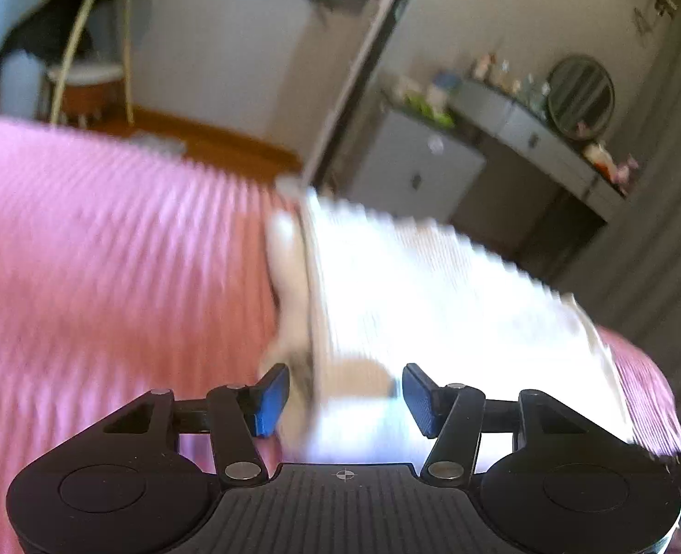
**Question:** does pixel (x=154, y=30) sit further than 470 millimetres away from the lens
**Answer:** yes

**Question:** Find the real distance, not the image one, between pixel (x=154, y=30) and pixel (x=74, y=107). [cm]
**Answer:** 49.6

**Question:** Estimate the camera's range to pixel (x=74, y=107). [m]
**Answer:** 1.018

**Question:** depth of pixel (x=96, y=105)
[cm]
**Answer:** 111.4

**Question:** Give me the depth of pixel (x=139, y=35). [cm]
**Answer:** 108.6

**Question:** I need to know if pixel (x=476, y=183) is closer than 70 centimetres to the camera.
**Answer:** no

